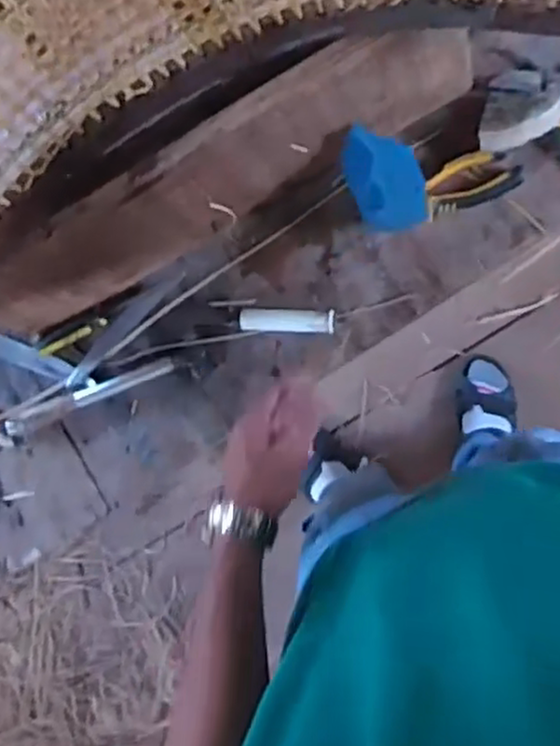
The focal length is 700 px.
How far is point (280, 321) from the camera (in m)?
0.704
